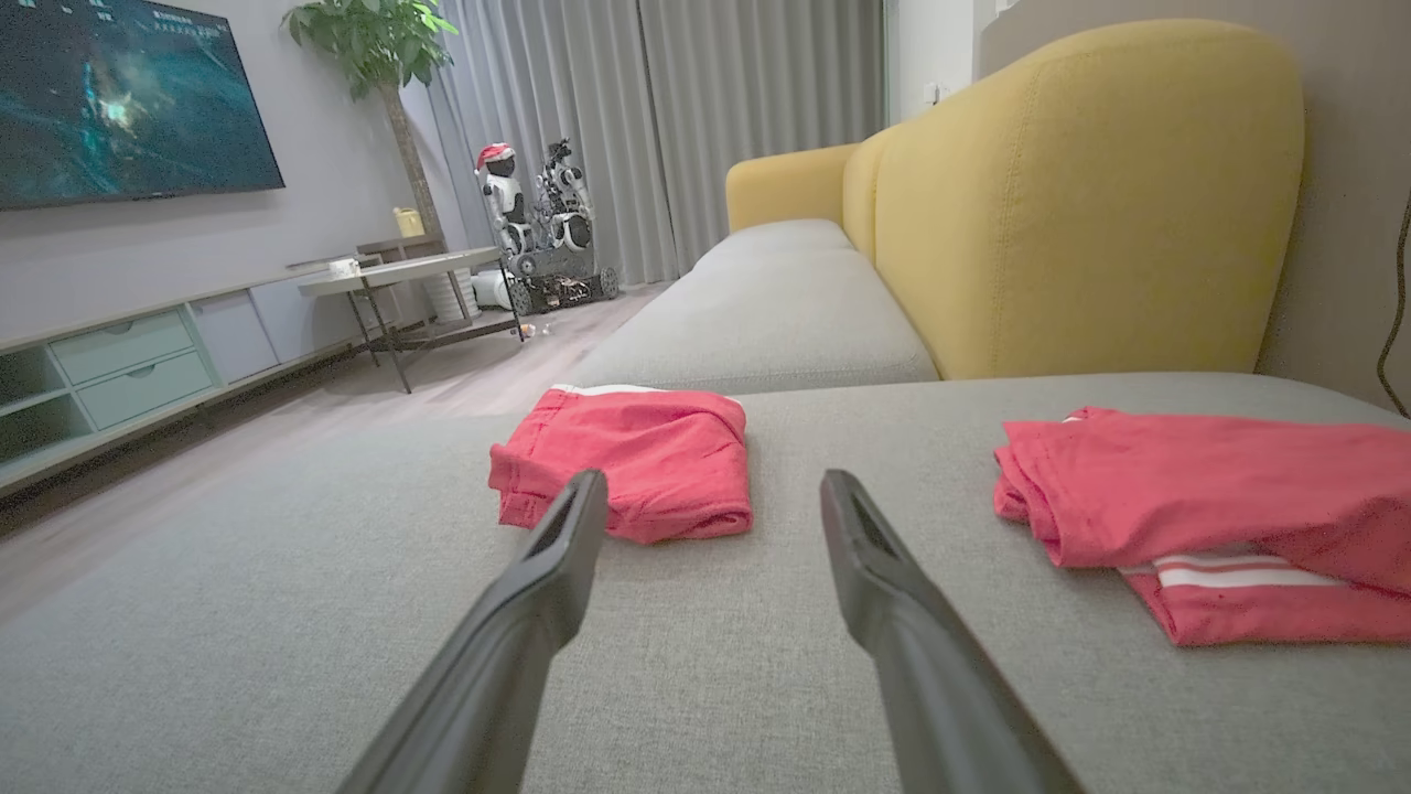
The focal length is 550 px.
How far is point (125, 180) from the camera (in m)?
1.862
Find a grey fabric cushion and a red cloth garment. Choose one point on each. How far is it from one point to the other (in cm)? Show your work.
Grey fabric cushion: pixel (207, 674), depth ≈ 29.9 cm
Red cloth garment: pixel (658, 437), depth ≈ 36.5 cm
Gap across the image ≈ 28.7 cm
Depth gap = 36.5 - 29.9 = 6.6 cm
Distance = √(gap across the image² + depth gap²) = √(28.7² + 6.6²) = 29.4 cm
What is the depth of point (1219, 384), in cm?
47.1
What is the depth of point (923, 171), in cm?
89.3
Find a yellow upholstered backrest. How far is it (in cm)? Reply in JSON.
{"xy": [1089, 183], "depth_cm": 53.3}
